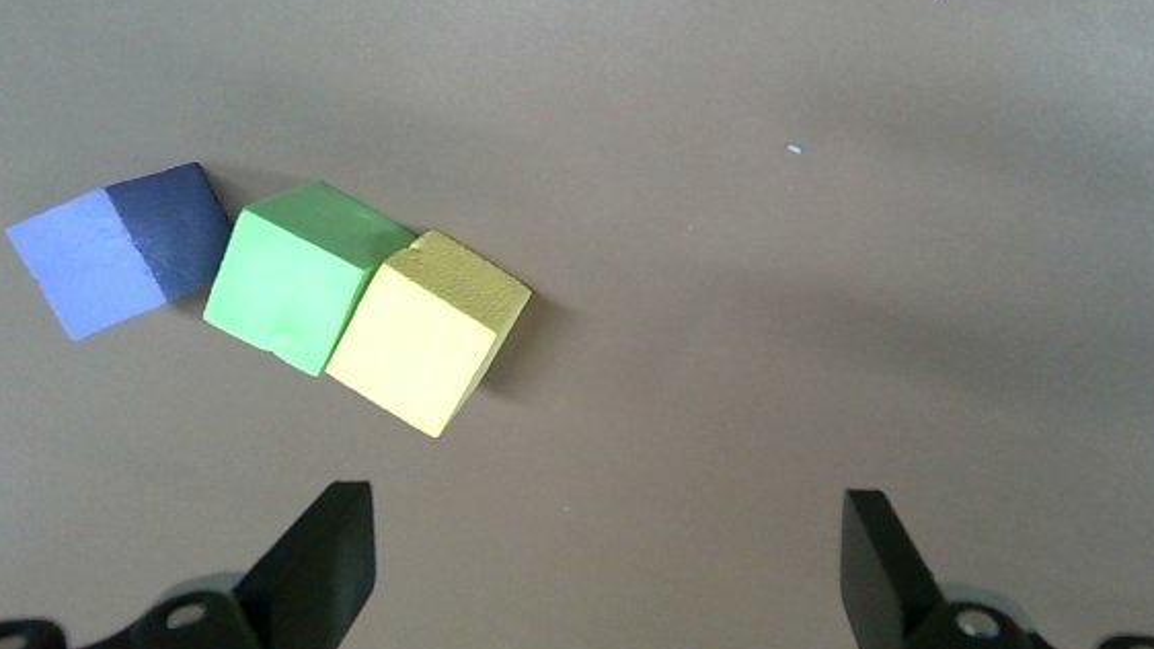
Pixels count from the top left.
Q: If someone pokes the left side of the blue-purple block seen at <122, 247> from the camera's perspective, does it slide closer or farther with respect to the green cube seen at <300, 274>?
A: Closer
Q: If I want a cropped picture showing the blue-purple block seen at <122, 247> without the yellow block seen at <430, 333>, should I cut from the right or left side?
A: Right
